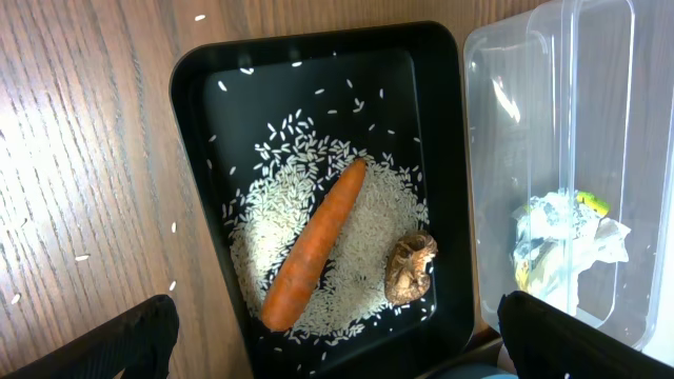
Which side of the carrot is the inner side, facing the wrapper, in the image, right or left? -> right
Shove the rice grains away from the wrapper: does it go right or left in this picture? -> left
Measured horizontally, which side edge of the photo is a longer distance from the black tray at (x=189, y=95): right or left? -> right
